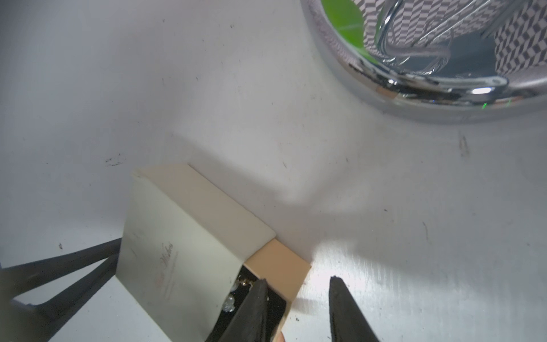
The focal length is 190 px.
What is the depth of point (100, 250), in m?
0.143
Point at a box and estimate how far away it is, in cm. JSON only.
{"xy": [191, 239], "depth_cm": 11.2}
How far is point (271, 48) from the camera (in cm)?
11.4
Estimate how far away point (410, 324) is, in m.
0.101
